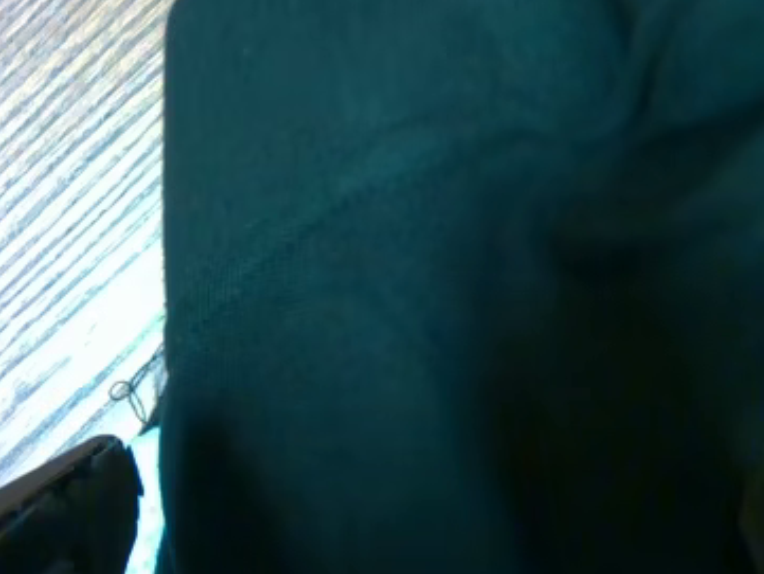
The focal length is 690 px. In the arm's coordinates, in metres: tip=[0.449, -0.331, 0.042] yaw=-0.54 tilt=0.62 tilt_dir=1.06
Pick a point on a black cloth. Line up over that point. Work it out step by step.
Black cloth: at (646, 145)
Where the gripper would land: (442, 448)
Error right in the image: about 0.038 m
Error up in the image: about 0.057 m
Image right, in the arm's axes = (cos(yaw), sin(yaw)) = (cos(-0.54), sin(-0.54)) = (0.858, -0.514)
Image up, in the arm's axes = (-sin(yaw), cos(yaw)) = (0.514, 0.858)
Move = error right * image right + error up * image up = 0.038 * (0.858, -0.514) + 0.057 * (0.514, 0.858) = (0.062, 0.029) m
New position = tip + move = (0.449, -0.331) + (0.062, 0.029) = (0.511, -0.302) m
Length of the move = sqrt(0.062^2 + 0.029^2) = 0.068 m
Lined up before moving (within 0.02 m)? 0.068 >= 0.02, so no
